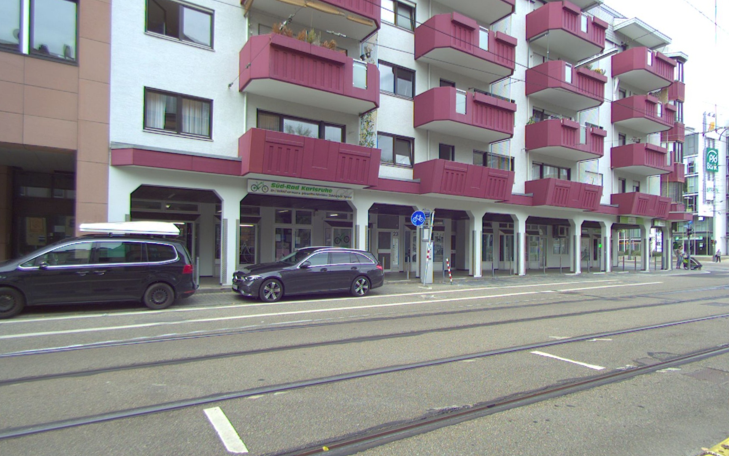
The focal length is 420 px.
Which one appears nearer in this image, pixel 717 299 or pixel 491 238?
pixel 717 299

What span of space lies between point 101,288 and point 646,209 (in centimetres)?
2902

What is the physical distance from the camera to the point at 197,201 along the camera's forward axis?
17037 mm

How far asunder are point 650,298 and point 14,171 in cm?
2239

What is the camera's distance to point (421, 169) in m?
17.2

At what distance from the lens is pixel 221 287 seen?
13.2 meters

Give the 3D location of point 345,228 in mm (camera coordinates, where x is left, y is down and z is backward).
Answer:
(931, 17, -20255)

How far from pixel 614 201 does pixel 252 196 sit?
21.5 m

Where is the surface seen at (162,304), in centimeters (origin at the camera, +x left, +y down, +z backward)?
(493, 181, -1033)

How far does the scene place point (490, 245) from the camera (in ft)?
86.0

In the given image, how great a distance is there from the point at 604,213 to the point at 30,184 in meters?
31.3

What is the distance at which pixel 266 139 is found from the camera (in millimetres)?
12996

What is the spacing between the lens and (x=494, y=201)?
20.6 m

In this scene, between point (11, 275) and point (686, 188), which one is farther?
point (686, 188)

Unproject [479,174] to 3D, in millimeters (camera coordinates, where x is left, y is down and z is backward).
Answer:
(-4920, -2195, -18090)

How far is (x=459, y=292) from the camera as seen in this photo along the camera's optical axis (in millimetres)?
13179

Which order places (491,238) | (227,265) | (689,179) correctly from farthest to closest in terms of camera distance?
(689,179)
(491,238)
(227,265)

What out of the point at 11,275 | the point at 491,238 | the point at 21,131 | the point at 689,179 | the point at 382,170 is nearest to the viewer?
the point at 11,275

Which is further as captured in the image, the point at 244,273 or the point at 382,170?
the point at 382,170

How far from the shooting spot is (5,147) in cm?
1176

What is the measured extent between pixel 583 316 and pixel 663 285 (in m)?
9.39

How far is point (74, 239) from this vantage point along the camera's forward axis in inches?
378

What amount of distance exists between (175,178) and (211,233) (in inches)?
184
